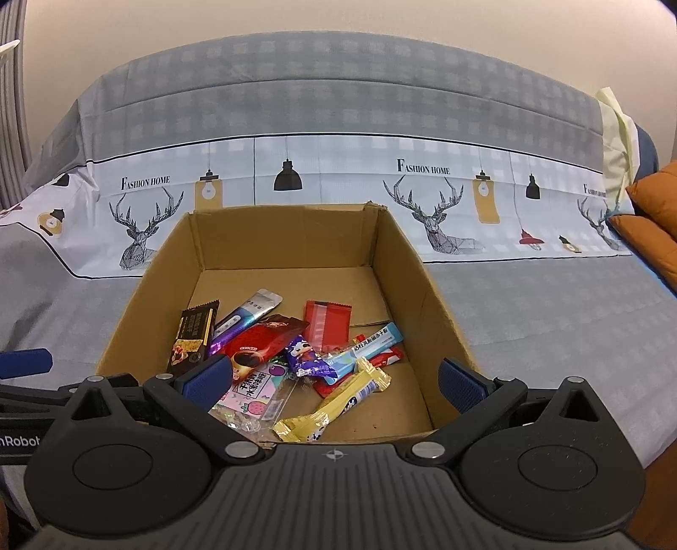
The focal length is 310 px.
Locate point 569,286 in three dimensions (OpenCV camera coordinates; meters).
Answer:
(0.464, 0.003, 0.506)

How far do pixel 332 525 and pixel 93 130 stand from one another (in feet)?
2.774

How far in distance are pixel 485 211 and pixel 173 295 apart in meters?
0.651

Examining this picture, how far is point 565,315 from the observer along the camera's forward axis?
0.436m

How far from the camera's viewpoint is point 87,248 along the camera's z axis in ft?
1.613

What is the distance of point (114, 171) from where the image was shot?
0.557 meters

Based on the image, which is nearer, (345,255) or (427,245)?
(345,255)

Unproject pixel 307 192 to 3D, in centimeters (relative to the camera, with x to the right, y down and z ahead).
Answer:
(-5.9, -18.6, 62.1)

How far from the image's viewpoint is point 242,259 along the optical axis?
0.463 meters

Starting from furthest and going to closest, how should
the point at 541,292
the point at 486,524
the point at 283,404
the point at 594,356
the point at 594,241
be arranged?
the point at 594,241 > the point at 541,292 > the point at 594,356 > the point at 283,404 > the point at 486,524

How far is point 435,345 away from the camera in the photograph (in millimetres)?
268

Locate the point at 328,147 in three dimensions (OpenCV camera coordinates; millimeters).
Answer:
(-18, -286, 616)

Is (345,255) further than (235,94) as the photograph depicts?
No

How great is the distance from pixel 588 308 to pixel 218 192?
2.506 feet

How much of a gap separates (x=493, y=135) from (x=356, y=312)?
1.950ft

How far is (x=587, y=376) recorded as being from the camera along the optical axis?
32.7 cm

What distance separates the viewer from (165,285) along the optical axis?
0.330 m

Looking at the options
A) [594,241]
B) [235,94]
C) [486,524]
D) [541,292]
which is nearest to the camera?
[486,524]

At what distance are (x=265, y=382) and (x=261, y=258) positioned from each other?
228 mm

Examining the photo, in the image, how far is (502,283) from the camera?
50.8cm

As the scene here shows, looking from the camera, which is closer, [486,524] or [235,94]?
[486,524]

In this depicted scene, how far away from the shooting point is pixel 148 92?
1.714 ft

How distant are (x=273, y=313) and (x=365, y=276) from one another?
148 millimetres
